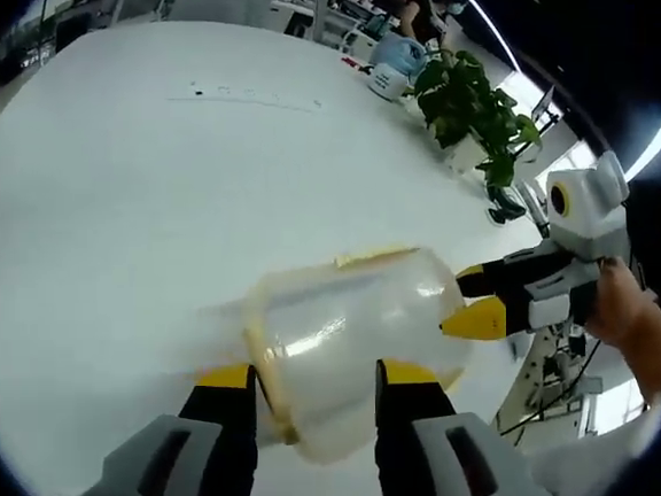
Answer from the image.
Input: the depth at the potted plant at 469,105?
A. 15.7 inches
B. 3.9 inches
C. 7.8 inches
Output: A.
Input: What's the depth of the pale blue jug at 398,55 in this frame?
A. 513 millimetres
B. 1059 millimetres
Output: A.
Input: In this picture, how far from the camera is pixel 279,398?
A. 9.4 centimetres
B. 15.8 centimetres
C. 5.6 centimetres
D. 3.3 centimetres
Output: A.
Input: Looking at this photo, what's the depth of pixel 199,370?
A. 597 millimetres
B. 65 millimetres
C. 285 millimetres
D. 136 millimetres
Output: D.
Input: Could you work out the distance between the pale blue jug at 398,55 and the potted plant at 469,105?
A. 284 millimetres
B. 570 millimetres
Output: A.
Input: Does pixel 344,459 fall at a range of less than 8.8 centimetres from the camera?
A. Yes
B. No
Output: B.
